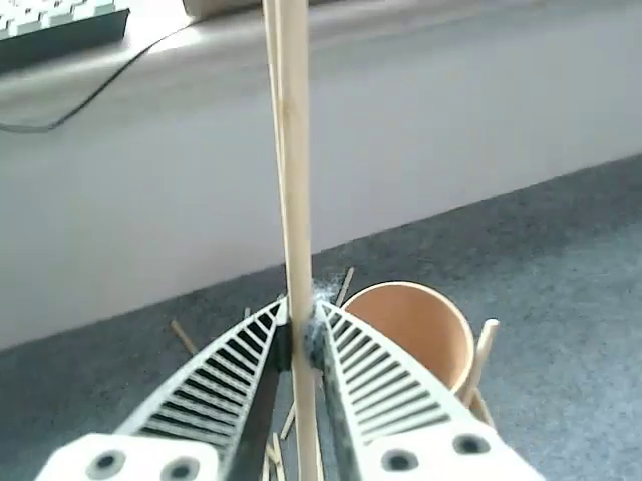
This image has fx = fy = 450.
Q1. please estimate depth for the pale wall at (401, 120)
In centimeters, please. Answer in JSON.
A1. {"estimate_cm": 44.5}

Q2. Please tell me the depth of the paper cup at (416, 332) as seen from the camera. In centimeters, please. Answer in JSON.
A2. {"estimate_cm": 27.8}

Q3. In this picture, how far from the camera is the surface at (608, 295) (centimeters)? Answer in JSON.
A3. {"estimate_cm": 45.4}

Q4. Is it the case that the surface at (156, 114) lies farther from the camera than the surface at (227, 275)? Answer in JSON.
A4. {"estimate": false}

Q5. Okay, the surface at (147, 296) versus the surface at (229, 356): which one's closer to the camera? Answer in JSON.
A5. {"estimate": "surface at (229, 356)"}

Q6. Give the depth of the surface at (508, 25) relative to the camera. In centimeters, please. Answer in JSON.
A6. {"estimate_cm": 40.6}

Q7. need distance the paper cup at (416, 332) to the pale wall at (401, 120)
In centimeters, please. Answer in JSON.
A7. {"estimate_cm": 24.2}

